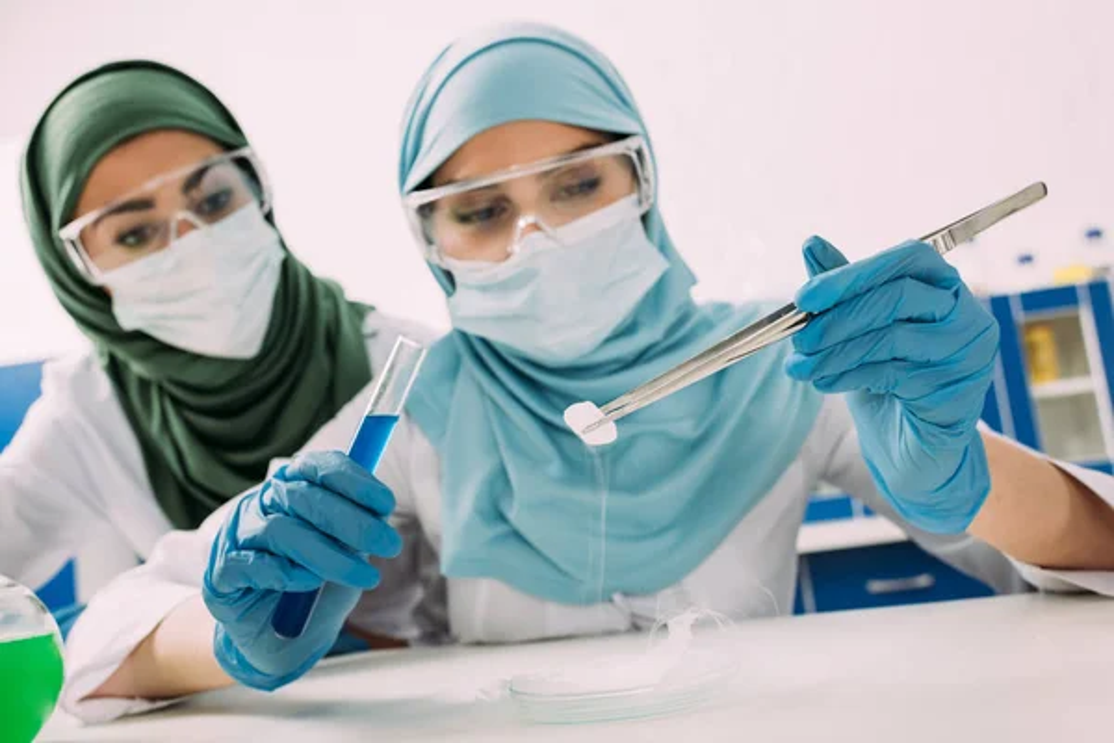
**Question:** What is the distance between the camera and the test tube (cm)?
**Answer:** 78.6 centimetres

**Question:** What's the distance to the blue latex glove near (905, 372) from the camera position (cm)?
**Answer:** 75.5 centimetres

**Question:** What's the camera's distance to the white face mask near (561, 285) (cm)?
**Answer:** 97.6 centimetres

**Question:** Guess how far the metal tweezers is from the lens. Answer in cm.
**Answer:** 72.2 centimetres

